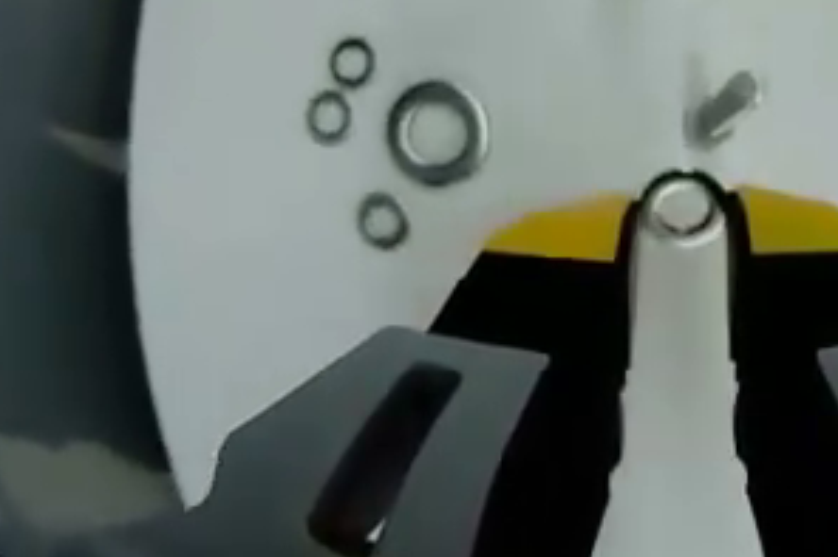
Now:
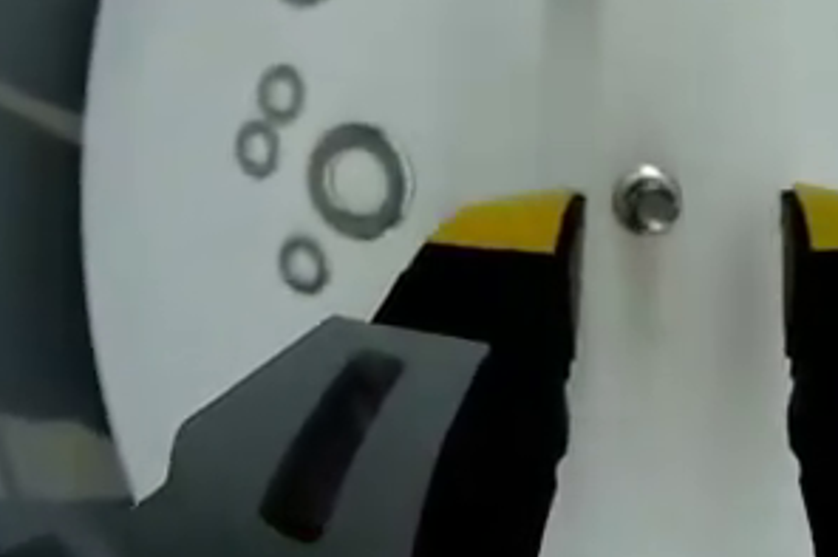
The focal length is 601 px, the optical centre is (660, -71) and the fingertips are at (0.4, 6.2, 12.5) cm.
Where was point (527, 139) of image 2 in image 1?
[589, 85]
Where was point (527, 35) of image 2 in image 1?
out of view
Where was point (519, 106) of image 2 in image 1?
[579, 56]
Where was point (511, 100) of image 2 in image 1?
[571, 52]
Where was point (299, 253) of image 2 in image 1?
[377, 210]
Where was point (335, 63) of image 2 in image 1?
[403, 32]
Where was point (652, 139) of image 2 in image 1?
[698, 82]
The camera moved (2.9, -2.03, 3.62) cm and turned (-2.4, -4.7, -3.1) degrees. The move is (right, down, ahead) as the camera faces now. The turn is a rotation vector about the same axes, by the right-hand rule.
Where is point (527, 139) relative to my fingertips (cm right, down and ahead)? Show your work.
In image 1: (589, 85)
Lens distortion: small
Corrected for the turn = (589, 85) rotated by (2.4, 4.7, 3.1) degrees = (632, 55)
Shift in x = 632 - 527 = 105 px
Pixels from centre = 632 - 660 = -28 px
Depth = (focal length * move right - pixels from centre * move ahead) / shift = (601 * 2.9 - (-28) * 3.62) / 105 = (1742.9 - (-101.36)) / 105 = 1844.26 / 105 = 17.6 cm
Right of the camera: about -4.1 cm
Down from the camera: about 6.5 cm
Offset = (right, down, depth) - fingertips = (-4.1, 6.5, 17.6) - (0.4, 6.2, 12.5) = (-4.5, 0.3, 5.1) cm
If I closed now, would that point be between the fingertips? no
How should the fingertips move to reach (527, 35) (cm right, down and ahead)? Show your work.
In image 1: out of view, so can't triangulate
Depth by eye: about 17.9 cm
Right of the camera: about -4.1 cm
Down from the camera: about 3.3 cm
Offset = (right, down, depth) - fingertips = (-4.1, 3.3, 17.9) - (0.4, 6.2, 12.5) = (-4.5, -2.9, 5.4) cm
If I closed now, would that point be between the fingertips? no
